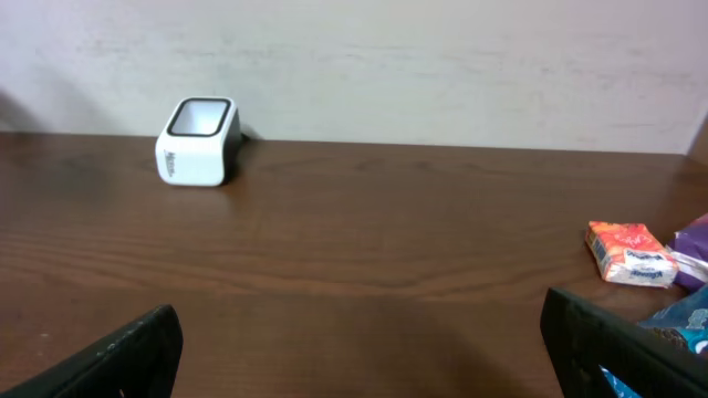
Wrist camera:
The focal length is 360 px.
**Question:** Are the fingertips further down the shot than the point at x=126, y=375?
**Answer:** No

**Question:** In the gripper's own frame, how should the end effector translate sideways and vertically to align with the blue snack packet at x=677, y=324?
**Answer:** Right: 240 millimetres and down: 123 millimetres

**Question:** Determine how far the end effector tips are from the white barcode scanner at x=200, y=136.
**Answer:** About 426 millimetres

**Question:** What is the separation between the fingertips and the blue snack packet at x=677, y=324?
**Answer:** About 299 millimetres

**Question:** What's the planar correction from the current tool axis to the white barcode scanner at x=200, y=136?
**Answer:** Left: 195 millimetres and down: 48 millimetres

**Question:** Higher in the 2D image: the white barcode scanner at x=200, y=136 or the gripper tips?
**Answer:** The white barcode scanner at x=200, y=136

